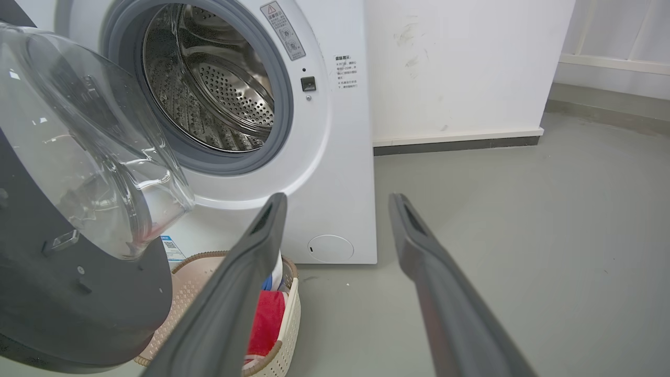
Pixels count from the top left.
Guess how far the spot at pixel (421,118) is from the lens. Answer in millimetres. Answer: Around 1023 millimetres.
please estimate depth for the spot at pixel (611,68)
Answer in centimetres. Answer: Approximately 119.0 centimetres.
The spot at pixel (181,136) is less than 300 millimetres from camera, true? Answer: no
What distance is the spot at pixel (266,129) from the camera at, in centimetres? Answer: I'd estimate 87.2 centimetres.
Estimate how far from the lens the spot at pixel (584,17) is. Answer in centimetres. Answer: Somewhere near 109.1 centimetres.
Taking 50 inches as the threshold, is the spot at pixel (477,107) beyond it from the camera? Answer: no
